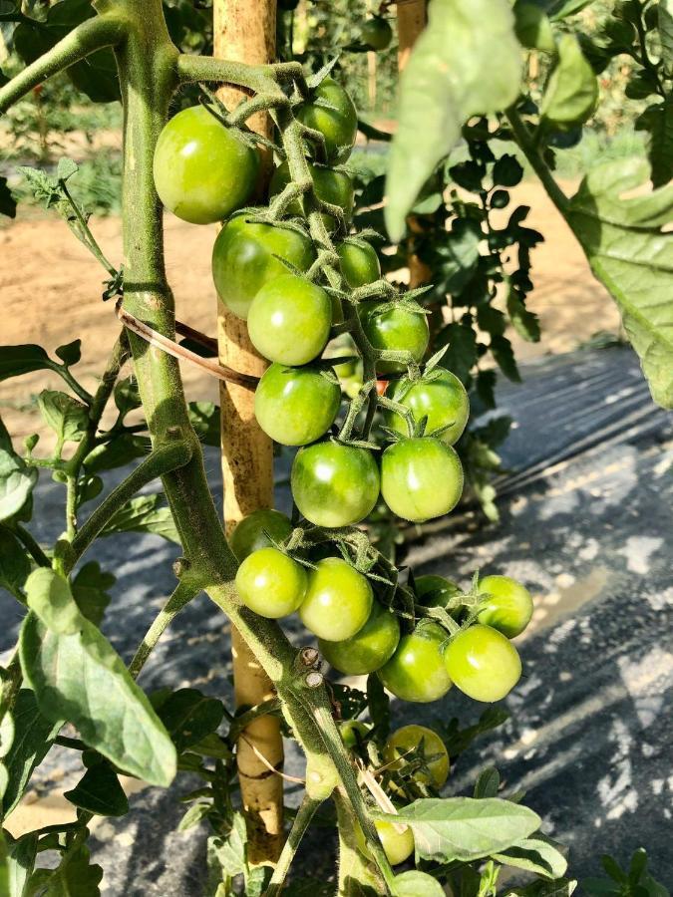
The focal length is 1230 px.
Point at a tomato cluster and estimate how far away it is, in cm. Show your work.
Pixel: (328, 437)
Opposite edges: (208, 108), (442, 777)
Apparent size = sqrt((442 - 208)**2 + (777 - 108)**2) = 709 px
Real size ~ 21.3 cm
Distance = focal length * real size / apparent size = 1230 * 21.3 / 709 = 37.0 cm
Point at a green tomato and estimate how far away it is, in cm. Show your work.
Pixel: (203, 167)
Opposite edges: (178, 112), (224, 217)
Apparent size = sqrt((224 - 178)**2 + (217 - 112)**2) = 115 px
Real size ~ 3.3 cm
Distance = focal length * real size / apparent size = 1230 * 3.3 / 115 = 35.3 cm
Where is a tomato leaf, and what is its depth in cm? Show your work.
Pixel: (93, 693)
Opposite edges: (31, 591), (168, 782)
Apparent size = sqrt((168 - 31)**2 + (782 - 591)**2) = 235 px
Real size ~ 5.9 cm
Distance = focal length * real size / apparent size = 1230 * 5.9 / 235 = 30.9 cm
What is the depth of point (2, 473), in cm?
35.2
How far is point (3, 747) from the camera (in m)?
0.358
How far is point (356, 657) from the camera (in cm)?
39.6
